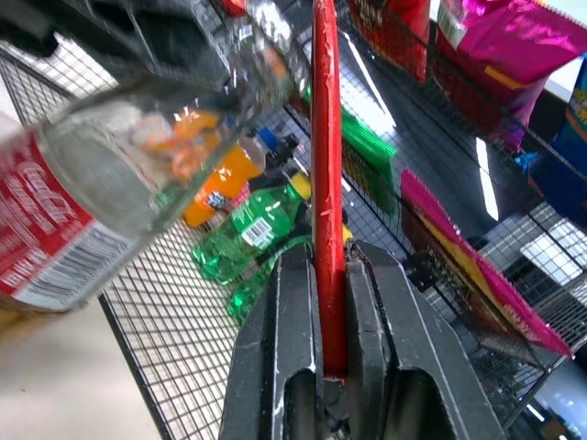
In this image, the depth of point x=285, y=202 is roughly 16 in.
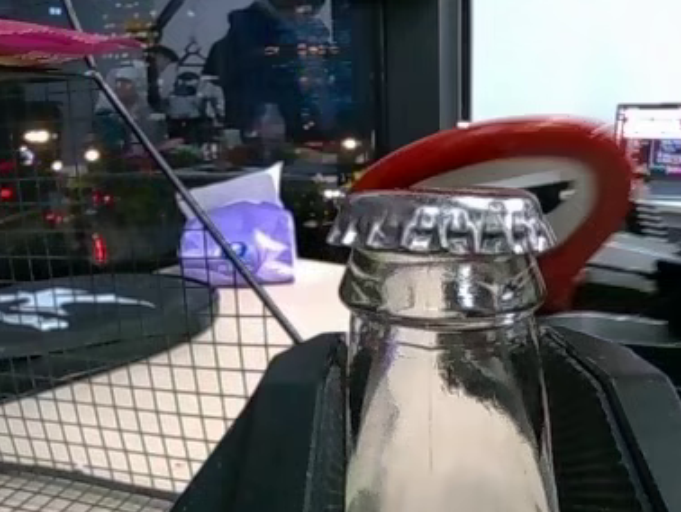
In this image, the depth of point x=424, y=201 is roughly 3 in.
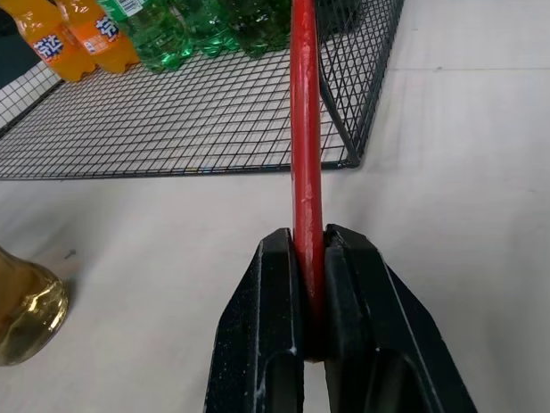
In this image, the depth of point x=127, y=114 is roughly 14 in.
